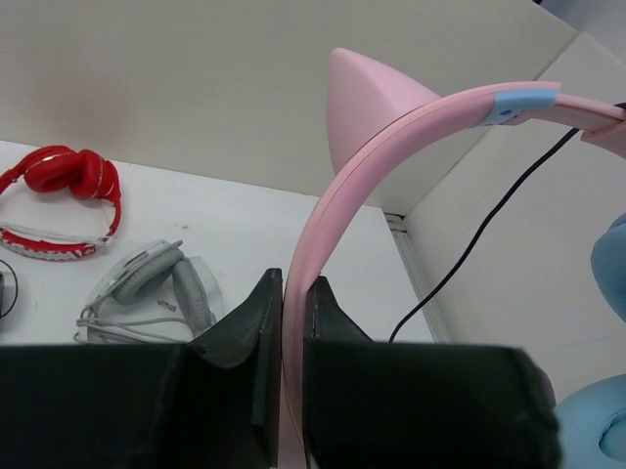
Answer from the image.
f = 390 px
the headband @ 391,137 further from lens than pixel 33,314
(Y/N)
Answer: N
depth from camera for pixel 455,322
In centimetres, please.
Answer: About 90.4 centimetres
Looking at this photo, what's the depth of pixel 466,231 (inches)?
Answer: About 36.0 inches
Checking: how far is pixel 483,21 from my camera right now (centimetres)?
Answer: About 65.4 centimetres
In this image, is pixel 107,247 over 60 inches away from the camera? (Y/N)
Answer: N
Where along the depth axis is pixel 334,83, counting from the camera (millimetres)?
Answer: About 159 millimetres
